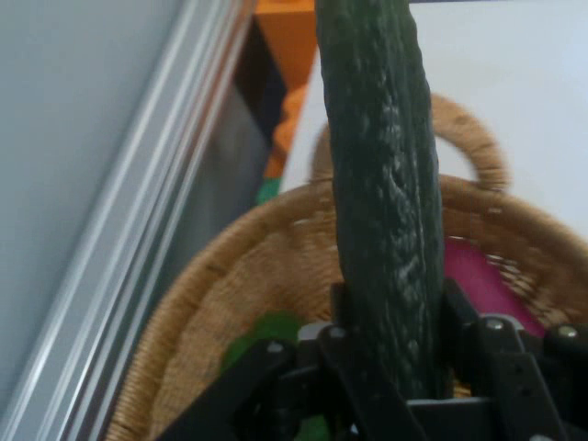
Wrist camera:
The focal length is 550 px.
the surface at <277, 396> distance to camera: 13 cm
greater camera distance (the cucumber, the surface at <208, 333>): the surface at <208, 333>
viewer distance to the surface at <541, 122>: 39 cm
